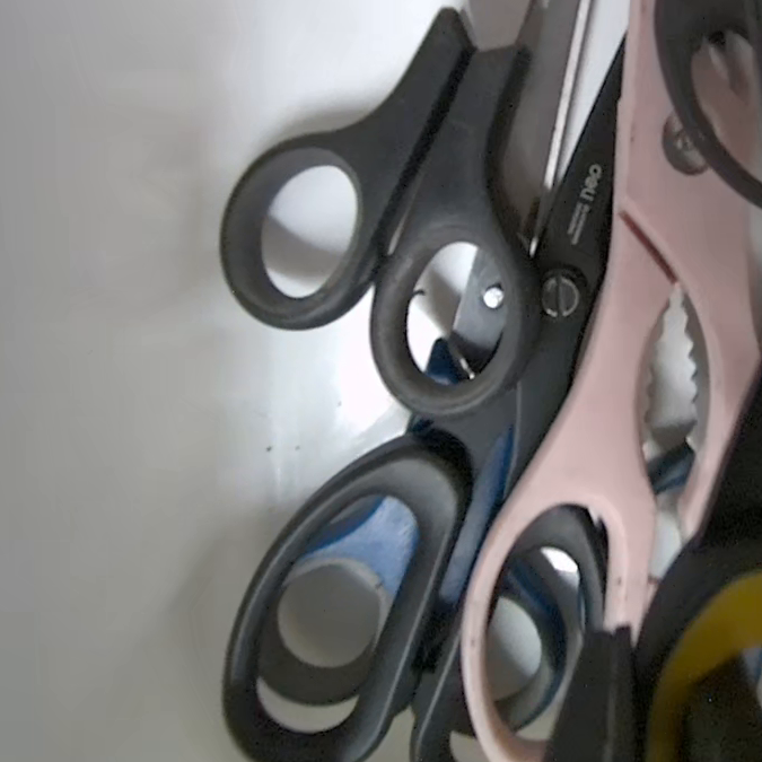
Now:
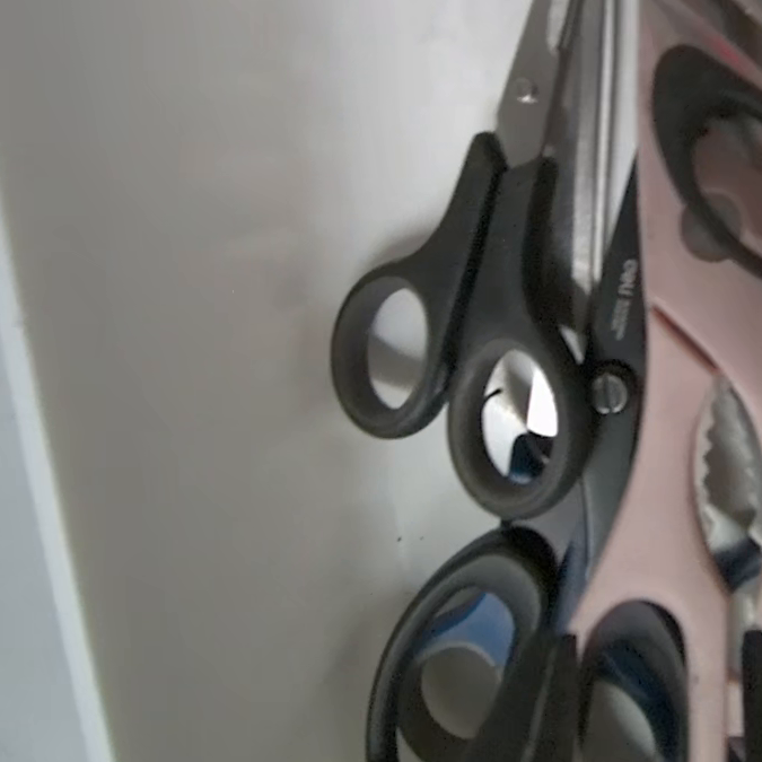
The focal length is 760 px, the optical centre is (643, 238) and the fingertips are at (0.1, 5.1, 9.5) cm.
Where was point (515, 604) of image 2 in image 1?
[423, 513]
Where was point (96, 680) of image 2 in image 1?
out of view
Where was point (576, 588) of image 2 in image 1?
[490, 500]
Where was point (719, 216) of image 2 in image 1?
[711, 128]
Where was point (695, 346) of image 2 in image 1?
[659, 254]
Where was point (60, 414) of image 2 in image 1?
out of view
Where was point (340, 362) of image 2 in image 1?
[233, 240]
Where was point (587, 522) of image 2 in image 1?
[513, 429]
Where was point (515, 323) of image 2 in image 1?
[472, 212]
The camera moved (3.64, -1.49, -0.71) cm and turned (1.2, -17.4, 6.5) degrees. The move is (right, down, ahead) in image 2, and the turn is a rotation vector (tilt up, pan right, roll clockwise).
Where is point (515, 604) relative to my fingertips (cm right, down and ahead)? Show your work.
Match in image 1: (423, 513)
Lens distortion: small
With the camera's turn undone = (423, 513) rotated by (-1.2, 17.4, -6.5) degrees = (691, 531)
Disparity in x = 691 − 515 = 176 px
Pixels from centre = 691 − 643 = 48 px
Depth = (focal length × move right − pixels from centre × move ahead) ÷ disparity = (760 × 3.64 − 48 × (-0.71)) ÷ 176 = (2766.4 − (-34.08)) ÷ 176 = 2800.48 ÷ 176 = 15.9 cm
Right of the camera ≈ -2.7 cm
Down from the camera ≈ 7.1 cm
From the fingertips = (right, down, depth) − fingertips = (-2.7, 7.1, 15.9) − (0.1, 5.1, 9.5) = (-2.8, 2.0, 6.4) cm
Would closing now pinch that exact spot? no
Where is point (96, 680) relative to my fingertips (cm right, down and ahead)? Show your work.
Match in image 1: out of view, so can't triangulate
Depth by eye ≈ 12.3 cm
Right of the camera ≈ -8.9 cm
Down from the camera ≈ 6.7 cm
From the fingertips = (right, down, depth) − fingertips = (-8.9, 6.7, 12.3) − (0.1, 5.1, 9.5) = (-9.0, 1.6, 2.8) cm
Would closing now pinch that exact spot? no
